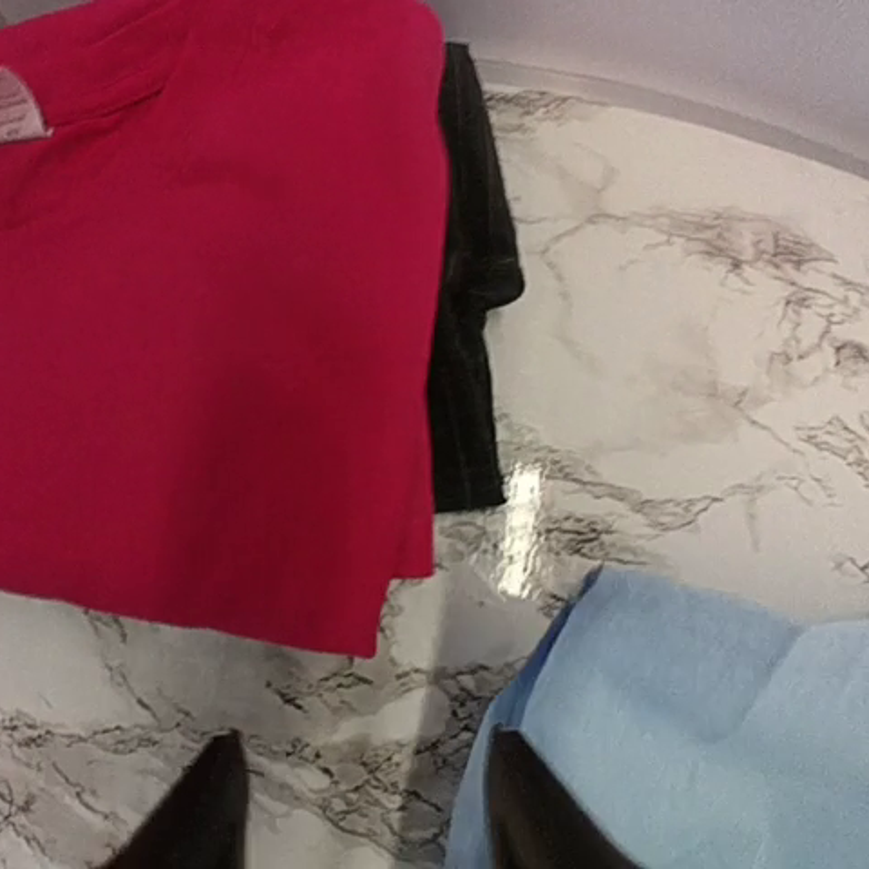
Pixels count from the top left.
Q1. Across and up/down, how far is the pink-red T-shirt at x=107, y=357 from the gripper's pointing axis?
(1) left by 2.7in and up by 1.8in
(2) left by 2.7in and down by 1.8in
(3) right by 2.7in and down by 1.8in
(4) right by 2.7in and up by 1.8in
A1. 1

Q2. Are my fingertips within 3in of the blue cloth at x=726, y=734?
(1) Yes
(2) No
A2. 2

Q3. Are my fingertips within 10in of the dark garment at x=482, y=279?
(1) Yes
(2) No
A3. 1

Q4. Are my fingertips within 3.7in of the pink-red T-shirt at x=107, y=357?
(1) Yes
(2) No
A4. 2

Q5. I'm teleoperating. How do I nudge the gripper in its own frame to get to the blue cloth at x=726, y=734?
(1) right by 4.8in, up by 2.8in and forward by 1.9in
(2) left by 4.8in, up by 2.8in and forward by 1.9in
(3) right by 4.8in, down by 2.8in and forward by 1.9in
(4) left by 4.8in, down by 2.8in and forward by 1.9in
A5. 3

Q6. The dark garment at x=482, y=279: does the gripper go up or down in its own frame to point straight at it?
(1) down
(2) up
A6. 2

